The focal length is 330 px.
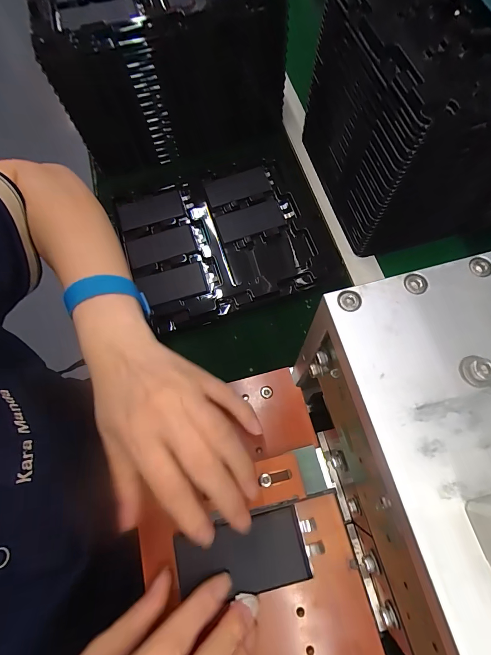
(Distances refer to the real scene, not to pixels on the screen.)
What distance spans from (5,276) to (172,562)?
0.771 ft

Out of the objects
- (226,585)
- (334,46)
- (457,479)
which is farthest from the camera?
(334,46)

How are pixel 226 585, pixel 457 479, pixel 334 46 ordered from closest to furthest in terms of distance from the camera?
pixel 457 479 < pixel 226 585 < pixel 334 46

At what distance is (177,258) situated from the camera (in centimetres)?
41.0

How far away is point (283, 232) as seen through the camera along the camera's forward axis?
421 mm

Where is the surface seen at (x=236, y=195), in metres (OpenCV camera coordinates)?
(-0.012, -0.177, 0.448)

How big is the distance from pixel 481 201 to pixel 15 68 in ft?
1.860

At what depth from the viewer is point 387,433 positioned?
0.124 metres

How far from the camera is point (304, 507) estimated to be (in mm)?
230

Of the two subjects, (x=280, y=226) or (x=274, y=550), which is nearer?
(x=274, y=550)

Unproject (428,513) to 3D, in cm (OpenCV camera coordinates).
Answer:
(6.3, 6.4, 11.5)

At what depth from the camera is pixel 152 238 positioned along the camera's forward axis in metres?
0.429

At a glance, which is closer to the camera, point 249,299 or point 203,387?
point 203,387

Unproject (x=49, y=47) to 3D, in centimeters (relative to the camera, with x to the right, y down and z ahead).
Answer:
(-23.2, -33.2, 39.7)

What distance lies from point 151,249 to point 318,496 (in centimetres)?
33.4

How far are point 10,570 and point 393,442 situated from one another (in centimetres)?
25.0

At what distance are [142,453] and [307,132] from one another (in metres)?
0.478

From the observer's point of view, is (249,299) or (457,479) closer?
(457,479)

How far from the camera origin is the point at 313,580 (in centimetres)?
21.7

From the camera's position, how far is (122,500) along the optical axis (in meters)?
0.210

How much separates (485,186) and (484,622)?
16.06 inches

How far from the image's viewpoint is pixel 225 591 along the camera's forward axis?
8.20 inches

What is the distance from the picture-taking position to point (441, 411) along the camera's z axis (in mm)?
125
